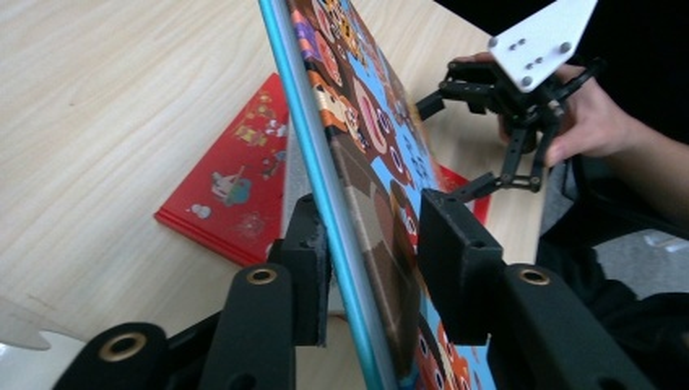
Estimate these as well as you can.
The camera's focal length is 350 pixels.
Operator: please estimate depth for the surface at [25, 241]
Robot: 229mm.
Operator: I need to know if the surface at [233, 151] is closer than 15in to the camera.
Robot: Yes.
